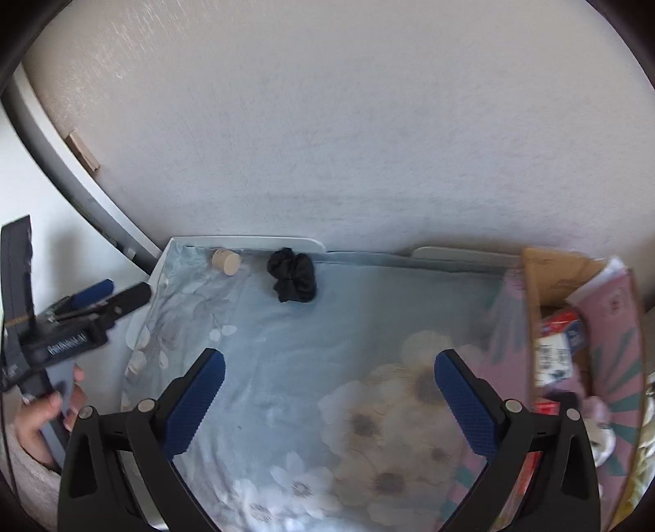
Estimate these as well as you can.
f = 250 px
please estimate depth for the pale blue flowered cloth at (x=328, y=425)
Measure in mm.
Depth: 217 mm.
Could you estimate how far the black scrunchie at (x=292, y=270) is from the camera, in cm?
Approximately 27.9 cm.
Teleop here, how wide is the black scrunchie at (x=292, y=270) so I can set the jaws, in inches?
1.8 in or so.
